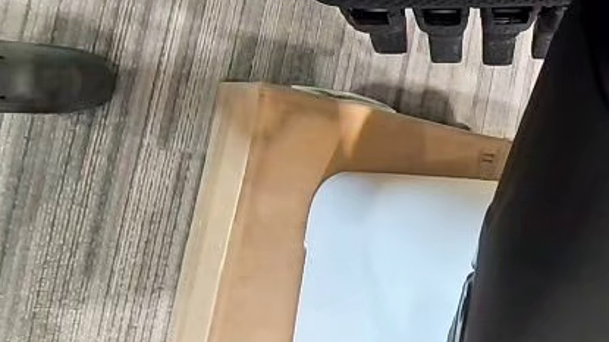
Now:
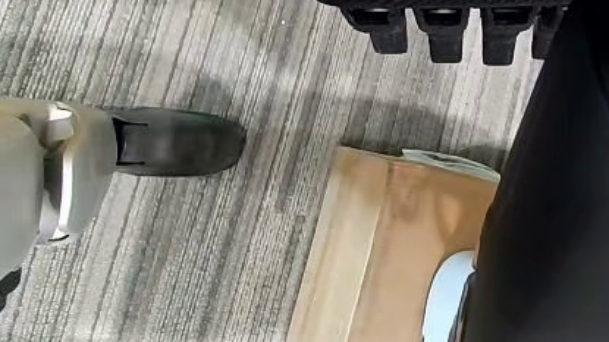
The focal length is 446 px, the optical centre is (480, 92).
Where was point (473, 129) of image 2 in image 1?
[368, 67]
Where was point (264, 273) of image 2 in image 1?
[151, 209]
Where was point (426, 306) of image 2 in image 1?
[307, 219]
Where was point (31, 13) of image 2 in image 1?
out of view
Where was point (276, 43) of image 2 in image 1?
out of view
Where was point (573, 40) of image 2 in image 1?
on the gripper
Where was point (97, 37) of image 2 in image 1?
out of view
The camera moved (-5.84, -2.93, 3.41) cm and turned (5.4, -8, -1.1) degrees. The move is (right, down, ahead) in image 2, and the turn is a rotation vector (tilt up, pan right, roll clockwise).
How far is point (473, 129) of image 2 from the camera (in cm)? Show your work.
Match in image 1: (368, 67)
Lens distortion: small
With the camera's turn undone = (368, 67) rotated by (-5.4, 8, 1.1) degrees = (433, 108)
Parallax in x = 433 - 473 = -40 px
Pixels from centre = 433 - 480 = -47 px
Depth = (focal length * move right - pixels from centre * move ahead) / parallax = (446 * (-5.84) - (-47) * 3.41) / (-40) = (-2604.64 - (-160.27)) / (-40) = -2444.37 / (-40) = 61.1 cm
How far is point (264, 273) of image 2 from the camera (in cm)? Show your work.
Match in image 1: (151, 209)
Lens distortion: small
With the camera's turn undone = (151, 209) rotated by (-5.4, 8, 1.1) degrees = (229, 237)
Parallax in y = 237 - 273 = -36 px
Pixels from centre = 237 - 92 = 145 px
Depth = (focal length * move down - pixels from centre * move ahead) / parallax = (446 * (-2.93) - 145 * 3.41) / (-36) = (-1306.78 - 494.45) / (-36) = -1801.23 / (-36) = 50.0 cm
